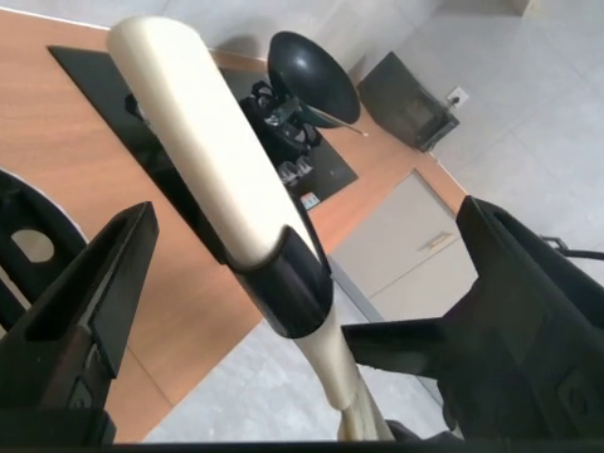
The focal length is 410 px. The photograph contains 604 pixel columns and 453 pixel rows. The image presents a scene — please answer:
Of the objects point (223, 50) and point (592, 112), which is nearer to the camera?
point (223, 50)

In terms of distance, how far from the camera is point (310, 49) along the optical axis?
3.343 ft

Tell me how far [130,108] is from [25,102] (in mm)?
158

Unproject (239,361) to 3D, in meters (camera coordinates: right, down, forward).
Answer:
(-0.259, 0.559, 1.673)

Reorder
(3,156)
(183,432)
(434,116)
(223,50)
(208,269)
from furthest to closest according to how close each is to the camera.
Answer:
(434,116), (183,432), (223,50), (208,269), (3,156)

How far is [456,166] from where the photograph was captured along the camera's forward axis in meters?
1.874

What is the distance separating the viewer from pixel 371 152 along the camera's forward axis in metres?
1.428

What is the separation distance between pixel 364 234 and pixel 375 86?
2.202 feet

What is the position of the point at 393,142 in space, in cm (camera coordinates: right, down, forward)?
(37.7, -34.9, 173.4)

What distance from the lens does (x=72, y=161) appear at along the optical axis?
514 mm

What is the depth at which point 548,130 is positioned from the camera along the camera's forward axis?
5.608 ft

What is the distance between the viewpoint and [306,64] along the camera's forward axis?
1.028 metres

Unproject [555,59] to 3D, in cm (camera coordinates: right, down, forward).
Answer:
(97.4, -64.2, 162.3)

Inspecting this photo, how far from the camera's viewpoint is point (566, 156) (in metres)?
1.720

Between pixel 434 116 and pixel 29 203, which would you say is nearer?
pixel 29 203

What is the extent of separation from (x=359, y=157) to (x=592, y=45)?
3.411 ft

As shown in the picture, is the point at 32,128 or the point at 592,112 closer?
the point at 32,128

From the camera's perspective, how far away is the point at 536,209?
1.827m

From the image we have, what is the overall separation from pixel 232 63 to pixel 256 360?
120.9cm

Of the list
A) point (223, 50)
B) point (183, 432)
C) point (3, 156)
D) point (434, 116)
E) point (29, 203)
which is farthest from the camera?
point (434, 116)

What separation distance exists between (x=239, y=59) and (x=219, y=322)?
787mm

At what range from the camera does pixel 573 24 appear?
1.562 metres

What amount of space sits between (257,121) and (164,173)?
27.2 centimetres
